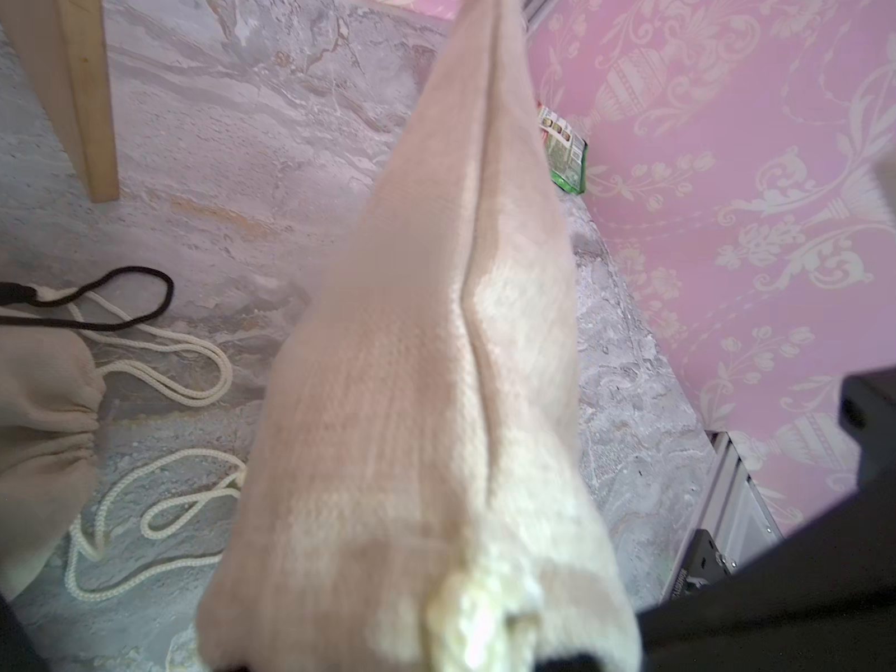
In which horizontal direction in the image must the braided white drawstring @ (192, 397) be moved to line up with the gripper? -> right
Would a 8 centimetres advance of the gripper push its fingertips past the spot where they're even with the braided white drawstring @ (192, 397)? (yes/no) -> No
